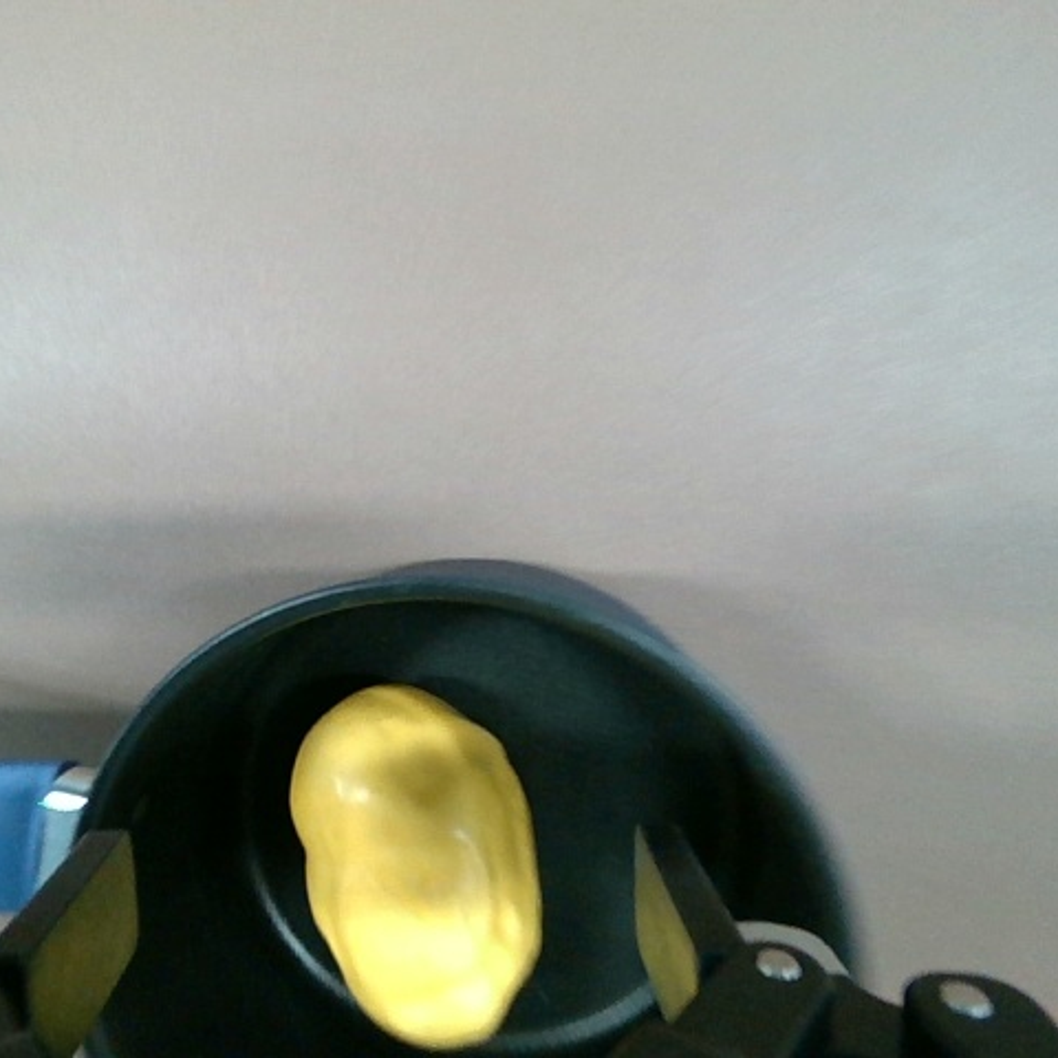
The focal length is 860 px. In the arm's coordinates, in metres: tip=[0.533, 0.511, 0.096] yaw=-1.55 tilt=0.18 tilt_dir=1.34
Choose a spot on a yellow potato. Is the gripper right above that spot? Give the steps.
Yellow potato: at (413, 860)
Going straight down, the gripper lands at: (434, 752)
Error right in the image ≈ -0.003 m
Error up in the image ≈ -0.024 m
Image right, in the arm's axes = (cos(yaw), sin(yaw)) = (cos(-1.55), sin(-1.55)) = (0.021, -1.000)
Image up, in the arm's axes = (-sin(yaw), cos(yaw)) = (1.000, 0.021)
Move = error right × image right + error up × image up = -0.003 × (0.021, -1.000) + (-0.024) × (1.000, 0.021) = (-0.024, 0.002) m
New position = tip + move = (0.533, 0.511) + (-0.024, 0.002) = (0.509, 0.513) m
Length of the move = √((-0.024)² + 0.002²) = 0.024 m
Lined up (within 0.02 m)? 0.024 ≥ 0.02, so no
